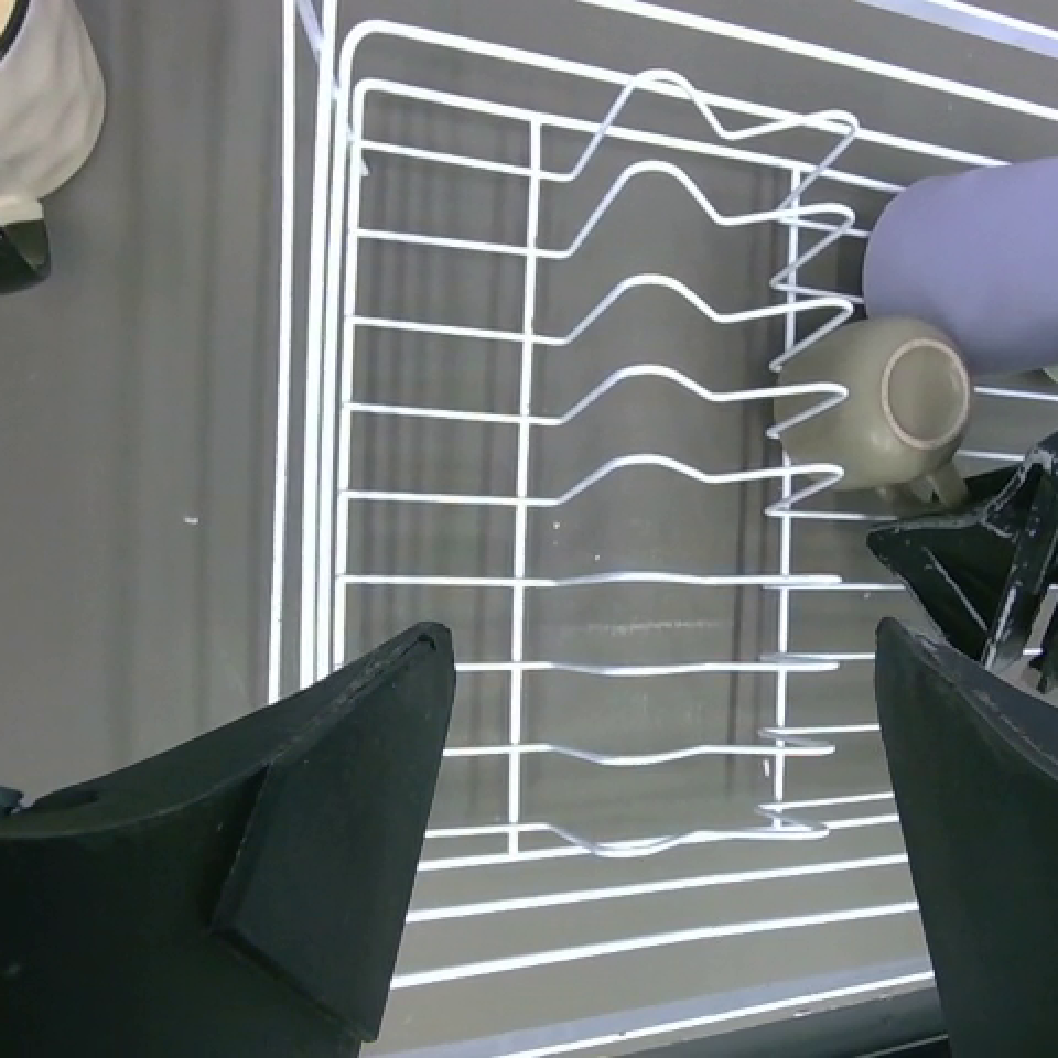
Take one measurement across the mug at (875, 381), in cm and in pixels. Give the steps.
True size ≈ 6.2 cm
Edges: (870, 488), (879, 318)
Size in the image = √((879 − 870)² + (488 − 318)²) = 170 px
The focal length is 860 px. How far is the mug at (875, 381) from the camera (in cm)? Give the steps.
Distance = focal length × true size / size in the image = 860 × 6.2 / 170 = 31.4 cm
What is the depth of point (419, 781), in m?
0.130
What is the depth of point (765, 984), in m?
0.384
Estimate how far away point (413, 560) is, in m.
0.321
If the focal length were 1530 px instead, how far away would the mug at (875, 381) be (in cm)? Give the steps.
Distance = focal length × true size / size in the image = 1530 × 6.2 / 170 = 55.8 cm
